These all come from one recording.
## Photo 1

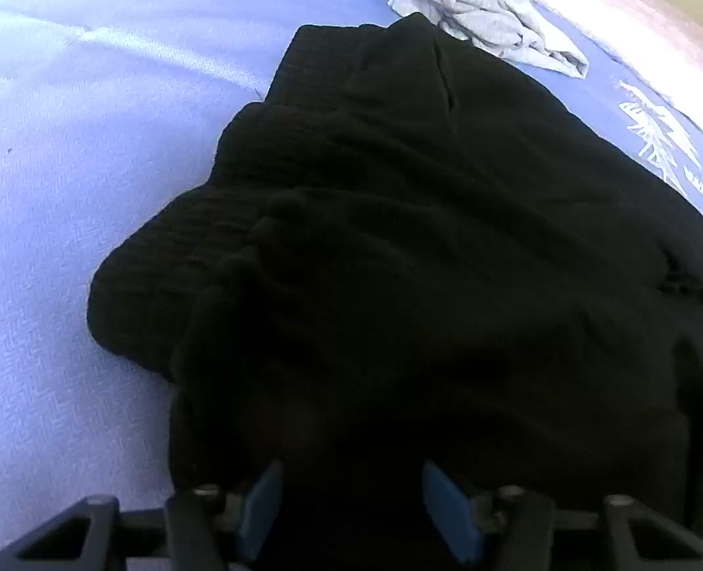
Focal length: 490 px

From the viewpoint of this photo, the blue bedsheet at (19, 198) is 18 cm away.
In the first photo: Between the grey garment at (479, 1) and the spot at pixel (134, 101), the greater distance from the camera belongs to the grey garment at (479, 1).
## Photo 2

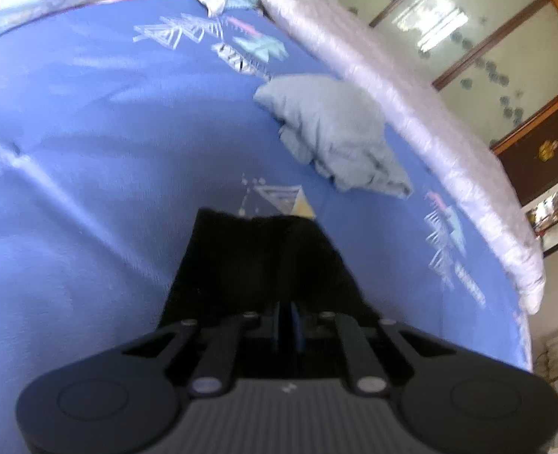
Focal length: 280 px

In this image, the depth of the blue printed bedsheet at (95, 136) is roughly 19 cm.
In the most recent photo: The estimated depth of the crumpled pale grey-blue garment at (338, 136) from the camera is 28 cm.
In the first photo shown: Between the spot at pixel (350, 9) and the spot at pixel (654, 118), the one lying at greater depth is the spot at pixel (654, 118).
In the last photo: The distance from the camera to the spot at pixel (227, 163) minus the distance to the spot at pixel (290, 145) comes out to -7 cm.
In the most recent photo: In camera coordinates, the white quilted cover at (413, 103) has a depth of 67 cm.
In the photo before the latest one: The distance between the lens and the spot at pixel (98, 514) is 8 cm.
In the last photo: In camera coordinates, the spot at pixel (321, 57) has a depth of 59 cm.
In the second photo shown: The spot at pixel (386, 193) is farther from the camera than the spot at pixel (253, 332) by 33 cm.
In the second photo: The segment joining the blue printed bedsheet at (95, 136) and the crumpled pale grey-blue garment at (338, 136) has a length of 23 cm.
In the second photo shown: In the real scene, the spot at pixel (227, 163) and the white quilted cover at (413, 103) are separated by 66 cm, point to point.
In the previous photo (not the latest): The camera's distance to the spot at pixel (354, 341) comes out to 16 cm.
